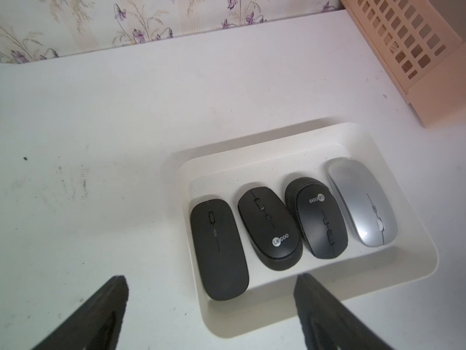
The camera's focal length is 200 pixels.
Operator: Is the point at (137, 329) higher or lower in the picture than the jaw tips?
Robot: Lower.
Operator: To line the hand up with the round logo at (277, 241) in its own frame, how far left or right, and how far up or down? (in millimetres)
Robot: Right by 79mm, down by 90mm.
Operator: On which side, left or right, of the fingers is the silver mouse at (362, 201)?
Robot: Right.
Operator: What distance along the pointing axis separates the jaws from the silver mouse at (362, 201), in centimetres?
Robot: 15.2cm.
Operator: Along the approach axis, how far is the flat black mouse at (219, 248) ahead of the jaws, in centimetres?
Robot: 11.5cm.
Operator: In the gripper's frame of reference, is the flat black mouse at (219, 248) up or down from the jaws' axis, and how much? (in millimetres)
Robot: Down by 100mm.
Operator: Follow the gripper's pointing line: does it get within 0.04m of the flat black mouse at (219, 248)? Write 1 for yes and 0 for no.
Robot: 0
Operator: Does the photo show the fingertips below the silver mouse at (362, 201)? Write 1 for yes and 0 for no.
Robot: 1.
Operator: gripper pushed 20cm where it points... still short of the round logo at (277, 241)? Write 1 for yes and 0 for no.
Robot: 0
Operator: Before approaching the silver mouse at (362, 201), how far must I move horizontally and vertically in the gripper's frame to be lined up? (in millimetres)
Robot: Right by 198mm, down by 60mm.
